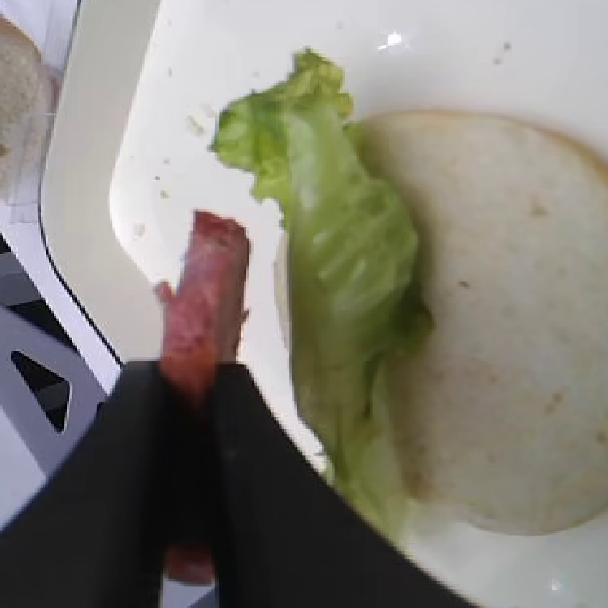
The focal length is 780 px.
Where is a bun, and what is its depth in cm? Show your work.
Position in the image: (527, 327)
Edge pixels: (511, 119), (556, 530)
Apparent size = sqrt((556 - 511)^2 + (530 - 119)^2) = 413 px
Physical size: about 8.0 cm
Depth = focal length * physical size / apparent size = 780 * 8.0 / 413 = 15.1 cm
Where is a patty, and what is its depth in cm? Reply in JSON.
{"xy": [205, 297], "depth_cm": 11.5}
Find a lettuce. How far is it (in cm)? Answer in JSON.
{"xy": [340, 281], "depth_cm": 14.9}
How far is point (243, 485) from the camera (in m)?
0.084
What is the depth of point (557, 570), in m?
0.164
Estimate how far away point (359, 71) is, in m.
0.189
